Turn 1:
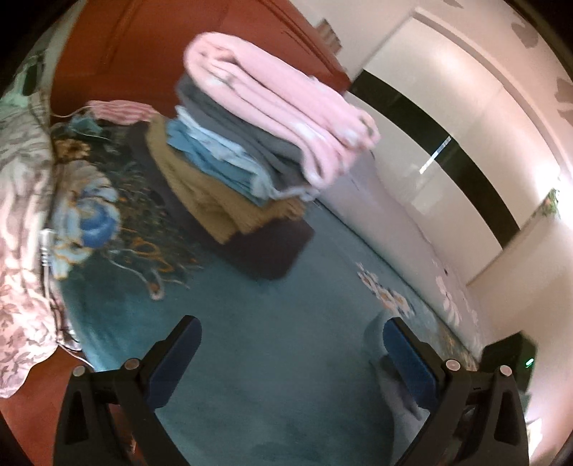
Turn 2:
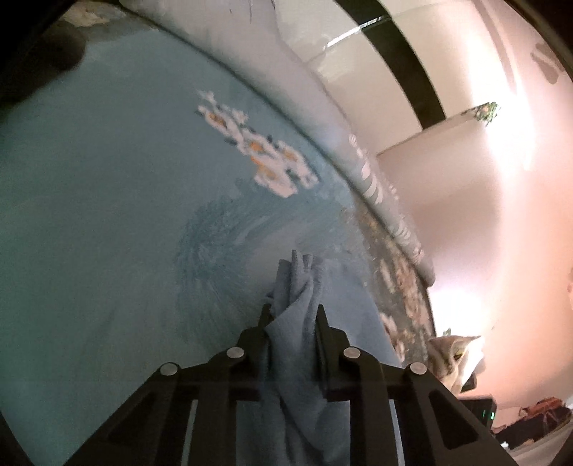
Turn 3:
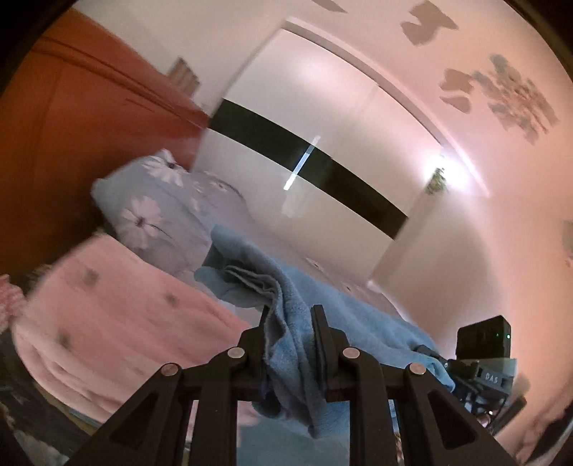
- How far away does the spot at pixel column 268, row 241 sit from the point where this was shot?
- approximately 148.3cm
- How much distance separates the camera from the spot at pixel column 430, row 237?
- approximately 237.7cm
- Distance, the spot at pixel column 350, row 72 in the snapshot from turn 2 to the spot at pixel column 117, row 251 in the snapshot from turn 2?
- approximately 180.5cm
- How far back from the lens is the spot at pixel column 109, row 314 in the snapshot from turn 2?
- approximately 8.1cm
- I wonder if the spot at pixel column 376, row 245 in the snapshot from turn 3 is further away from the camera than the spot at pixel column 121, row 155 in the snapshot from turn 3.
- yes
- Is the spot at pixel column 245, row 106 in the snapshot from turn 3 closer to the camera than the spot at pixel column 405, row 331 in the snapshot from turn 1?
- no
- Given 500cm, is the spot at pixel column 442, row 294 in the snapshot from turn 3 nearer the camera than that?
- yes
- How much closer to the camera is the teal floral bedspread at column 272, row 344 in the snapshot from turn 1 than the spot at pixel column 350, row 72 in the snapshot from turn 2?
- 92.5cm
